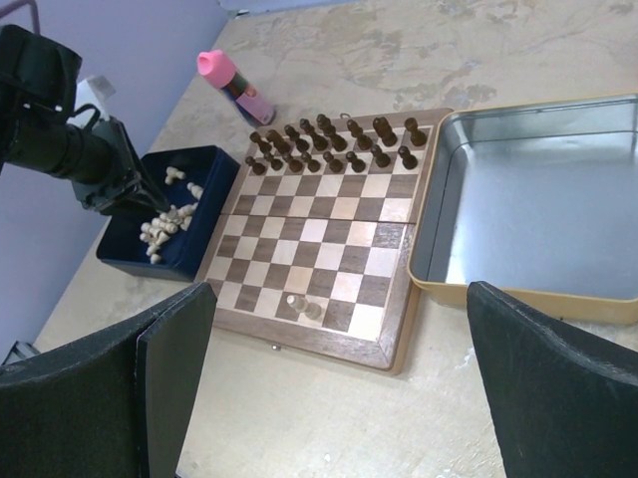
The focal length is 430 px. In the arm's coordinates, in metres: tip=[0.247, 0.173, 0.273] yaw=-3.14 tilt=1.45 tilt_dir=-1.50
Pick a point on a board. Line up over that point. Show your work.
Board: pixel (313, 233)
Spot straight below the gripper: (497, 409)
Error right in the image ≈ -0.160 m
Error up in the image ≈ 0.195 m
Image right, in the arm's axes = (cos(yaw), sin(yaw)) = (cos(-3.14), sin(-3.14)) = (-1.000, -0.002)
Image up, in the arm's axes = (-sin(yaw), cos(yaw)) = (0.002, -1.000)
Move = error right · image right + error up · image up = -0.160 · (-1.000, -0.002) + 0.195 · (0.002, -1.000) = (0.160, -0.195) m
New position = tip + move = (0.247, 0.173) + (0.160, -0.195) = (0.407, -0.022) m
Length of the move = √(0.160² + (-0.195)²) = 0.252 m
Lined up to begin with (within 0.02 m)? 0.252 ≥ 0.02, so no
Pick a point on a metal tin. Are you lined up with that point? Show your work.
Metal tin: pixel (536, 221)
Spot straight below the gripper: (497, 409)
Error right in the image ≈ 0.064 m
Error up in the image ≈ 0.157 m
Image right, in the arm's axes = (cos(yaw), sin(yaw)) = (cos(-3.14), sin(-3.14)) = (-1.000, -0.002)
Image up, in the arm's axes = (-sin(yaw), cos(yaw)) = (0.002, -1.000)
Move = error right · image right + error up · image up = 0.064 · (-1.000, -0.002) + 0.157 · (0.002, -1.000) = (-0.064, -0.157) m
New position = tip + move = (0.247, 0.173) + (-0.064, -0.157) = (0.183, 0.016) m
Length of the move = √((-0.064)² + (-0.157)²) = 0.170 m
Lined up (within 0.02 m)? 0.170 ≥ 0.02, so no
